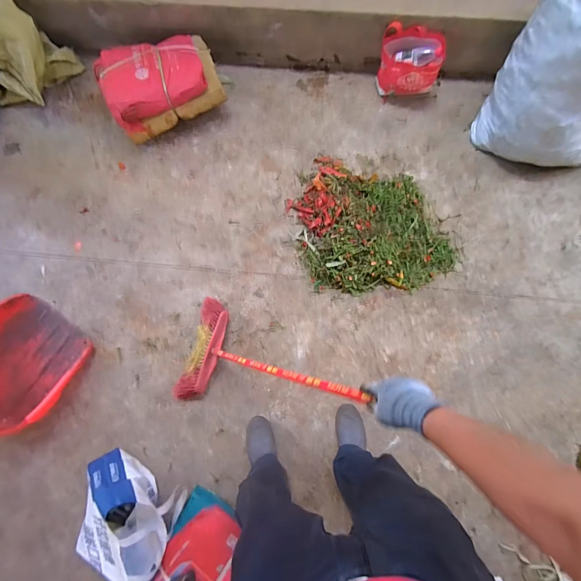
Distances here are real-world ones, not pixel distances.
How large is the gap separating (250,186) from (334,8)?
0.711 meters

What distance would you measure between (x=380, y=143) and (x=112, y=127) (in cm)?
111.4

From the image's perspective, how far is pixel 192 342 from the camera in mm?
1265

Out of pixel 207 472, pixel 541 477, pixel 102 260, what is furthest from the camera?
pixel 102 260

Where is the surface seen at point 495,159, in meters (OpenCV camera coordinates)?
(0.812, -0.519, 1.338)

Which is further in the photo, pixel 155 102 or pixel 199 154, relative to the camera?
pixel 199 154

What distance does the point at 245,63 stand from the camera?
1.432m

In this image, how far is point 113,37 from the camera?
140.5 cm

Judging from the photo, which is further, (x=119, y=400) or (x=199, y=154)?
(x=199, y=154)

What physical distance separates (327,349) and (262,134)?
3.006 ft

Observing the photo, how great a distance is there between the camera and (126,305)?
1290 mm

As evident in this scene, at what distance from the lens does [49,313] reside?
1.291 metres

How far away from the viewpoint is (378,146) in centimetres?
137.3

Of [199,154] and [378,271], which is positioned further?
[199,154]

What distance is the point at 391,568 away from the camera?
361 mm

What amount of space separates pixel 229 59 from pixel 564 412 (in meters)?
1.865

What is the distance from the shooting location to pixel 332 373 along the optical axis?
48.45 inches

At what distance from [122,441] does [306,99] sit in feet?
4.937

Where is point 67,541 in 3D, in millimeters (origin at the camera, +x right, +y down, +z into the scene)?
(-737, 830, 1121)

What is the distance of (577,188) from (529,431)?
0.942 m

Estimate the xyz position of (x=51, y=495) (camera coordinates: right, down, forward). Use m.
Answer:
(-0.809, 0.694, 1.150)

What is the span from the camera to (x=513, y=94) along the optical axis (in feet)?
3.760

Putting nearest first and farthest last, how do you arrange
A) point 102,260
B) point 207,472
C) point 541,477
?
point 541,477 → point 207,472 → point 102,260
